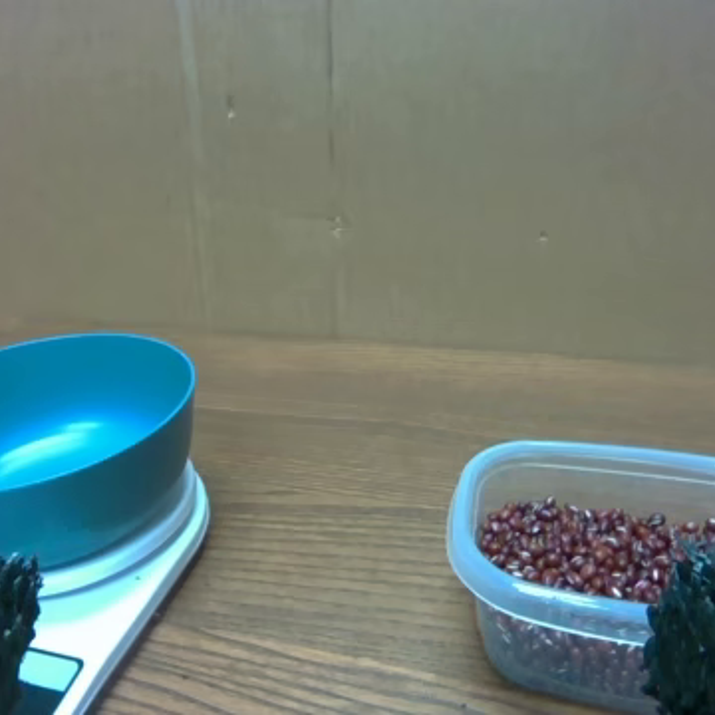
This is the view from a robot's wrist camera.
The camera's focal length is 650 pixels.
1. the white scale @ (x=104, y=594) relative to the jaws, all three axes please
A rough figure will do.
0.12 metres left, 0.17 metres down and 0.17 metres forward in the gripper frame.
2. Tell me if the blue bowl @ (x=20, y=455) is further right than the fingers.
No
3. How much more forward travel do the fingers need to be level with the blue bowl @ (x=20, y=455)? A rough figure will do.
0.26 metres.
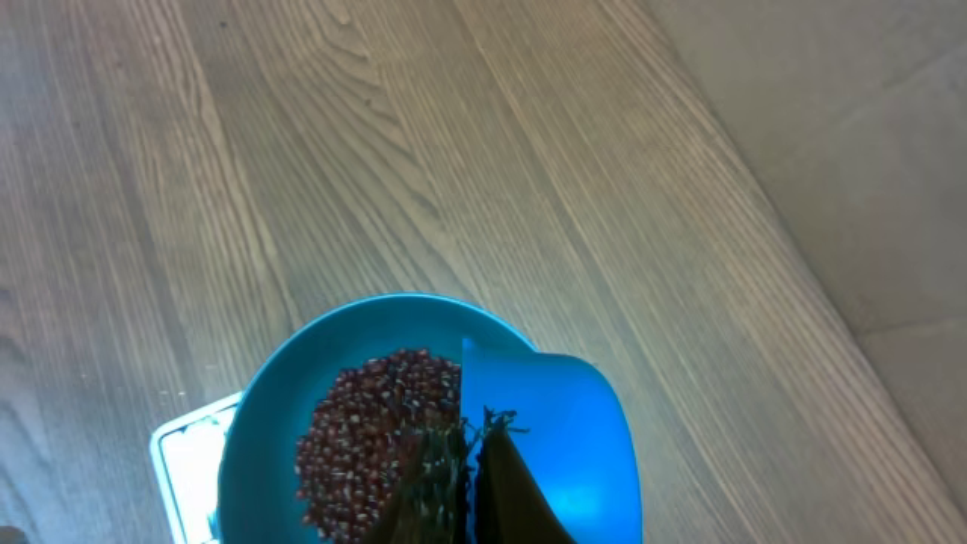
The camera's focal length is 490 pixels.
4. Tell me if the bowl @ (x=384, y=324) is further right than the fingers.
No
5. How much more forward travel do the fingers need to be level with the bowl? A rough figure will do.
0.16 metres.
